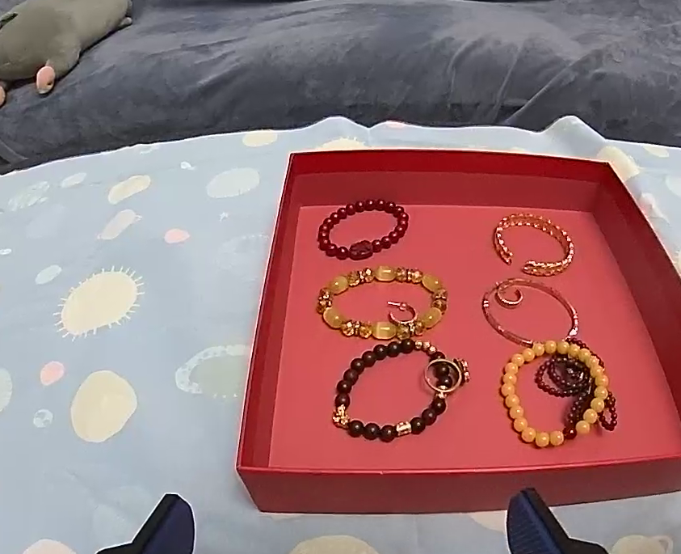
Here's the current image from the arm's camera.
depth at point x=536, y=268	31 cm
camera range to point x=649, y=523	19 cm
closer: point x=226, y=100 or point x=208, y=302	point x=208, y=302
